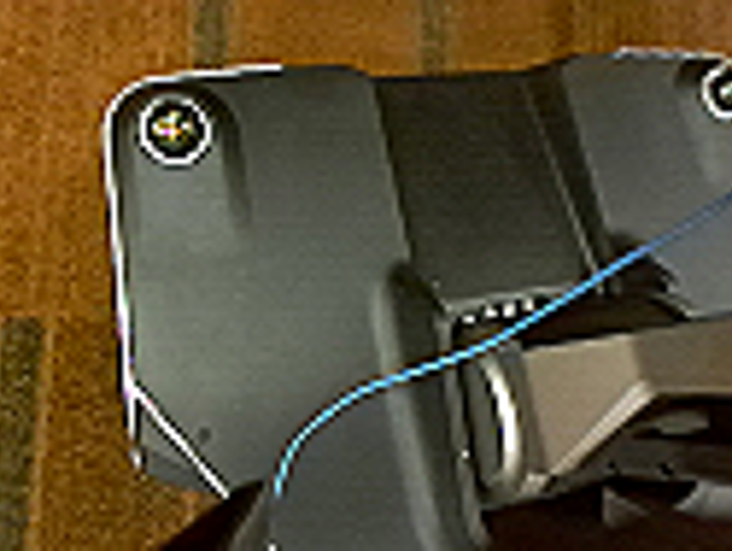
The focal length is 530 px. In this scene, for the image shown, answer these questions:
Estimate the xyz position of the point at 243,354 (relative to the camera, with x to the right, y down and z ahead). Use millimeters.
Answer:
(-90, 58, 387)

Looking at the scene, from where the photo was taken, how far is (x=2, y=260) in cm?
62.1

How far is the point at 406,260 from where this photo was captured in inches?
16.68

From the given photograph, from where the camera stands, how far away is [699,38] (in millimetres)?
940

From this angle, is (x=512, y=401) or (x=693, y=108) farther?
(x=693, y=108)

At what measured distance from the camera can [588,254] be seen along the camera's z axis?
50.0 cm

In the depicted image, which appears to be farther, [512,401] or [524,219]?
[524,219]

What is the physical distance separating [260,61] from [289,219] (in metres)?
0.406

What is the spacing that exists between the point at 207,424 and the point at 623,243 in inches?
15.23

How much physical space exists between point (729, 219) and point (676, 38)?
559 mm

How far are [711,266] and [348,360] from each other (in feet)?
1.195

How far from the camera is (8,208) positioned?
627 mm

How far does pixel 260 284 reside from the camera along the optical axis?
40.1 centimetres

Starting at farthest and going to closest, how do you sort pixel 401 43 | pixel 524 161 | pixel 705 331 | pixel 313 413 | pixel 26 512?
pixel 401 43 > pixel 26 512 > pixel 524 161 > pixel 313 413 > pixel 705 331

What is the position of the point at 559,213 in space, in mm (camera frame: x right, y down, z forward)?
(182, -58, 510)

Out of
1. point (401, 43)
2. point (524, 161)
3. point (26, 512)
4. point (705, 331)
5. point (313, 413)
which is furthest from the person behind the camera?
point (401, 43)

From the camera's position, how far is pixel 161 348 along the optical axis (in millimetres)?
378

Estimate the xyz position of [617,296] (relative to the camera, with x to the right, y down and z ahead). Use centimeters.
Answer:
(19.5, 1.6, 42.0)

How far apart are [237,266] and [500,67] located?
0.610m

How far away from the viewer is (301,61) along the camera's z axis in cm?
74.1

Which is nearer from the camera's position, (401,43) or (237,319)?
(237,319)

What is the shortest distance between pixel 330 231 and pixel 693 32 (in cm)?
87.6

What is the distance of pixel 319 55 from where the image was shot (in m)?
0.750
